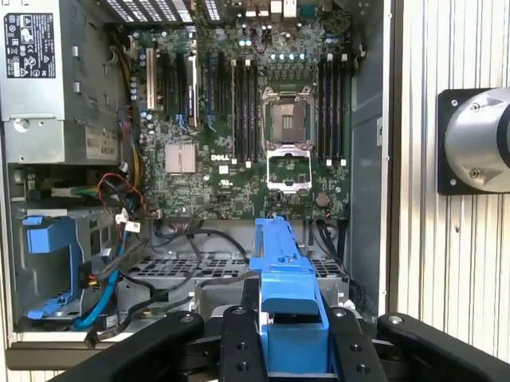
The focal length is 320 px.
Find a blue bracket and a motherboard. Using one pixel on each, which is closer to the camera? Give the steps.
Blue bracket: at (296, 348), depth: about 10.2 cm
Motherboard: at (241, 101), depth: about 46.1 cm
Depths: 10.2 < 46.1
Closer: blue bracket
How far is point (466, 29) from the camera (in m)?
0.472
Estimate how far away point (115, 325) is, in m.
0.355
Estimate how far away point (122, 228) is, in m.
0.425
